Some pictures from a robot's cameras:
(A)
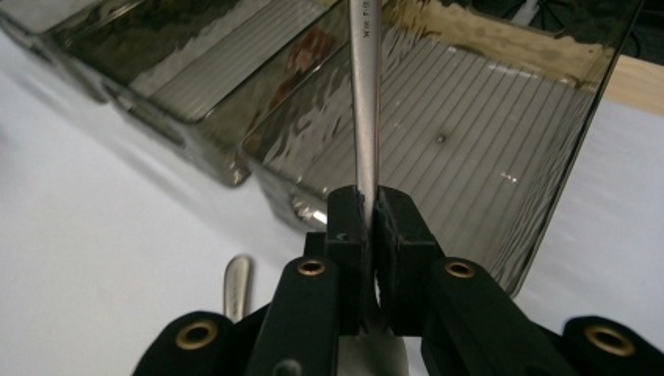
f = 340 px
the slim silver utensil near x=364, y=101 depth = 4 in
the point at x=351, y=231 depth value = 3 in
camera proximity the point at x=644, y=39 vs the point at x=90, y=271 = the point at x=90, y=271
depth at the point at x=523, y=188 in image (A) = 10 in
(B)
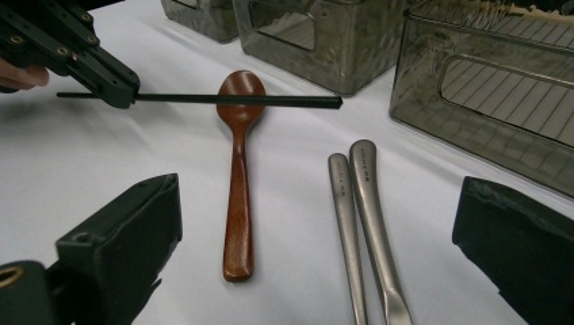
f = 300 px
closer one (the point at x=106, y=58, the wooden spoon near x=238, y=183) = the wooden spoon near x=238, y=183
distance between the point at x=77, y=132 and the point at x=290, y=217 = 8 in
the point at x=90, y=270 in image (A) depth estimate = 9 in
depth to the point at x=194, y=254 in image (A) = 9 in
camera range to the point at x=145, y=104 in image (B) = 11 in
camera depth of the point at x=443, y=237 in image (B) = 6 in
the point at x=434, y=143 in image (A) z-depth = 11 in
